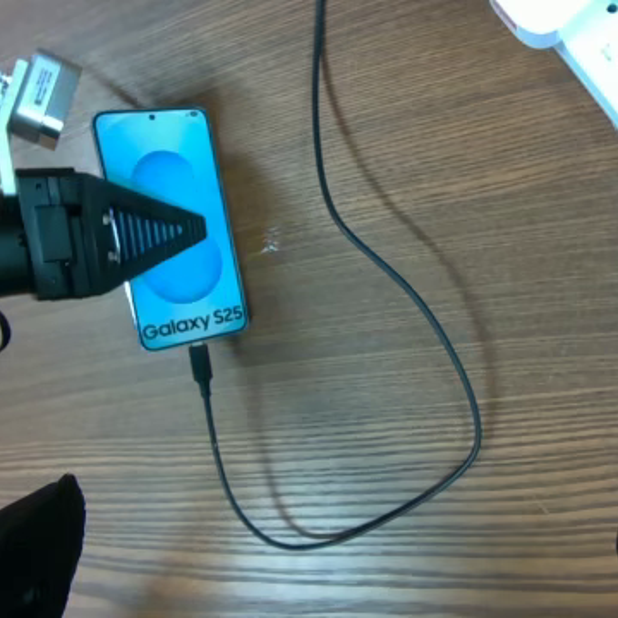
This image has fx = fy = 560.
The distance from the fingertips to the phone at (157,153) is 30.2 centimeters.
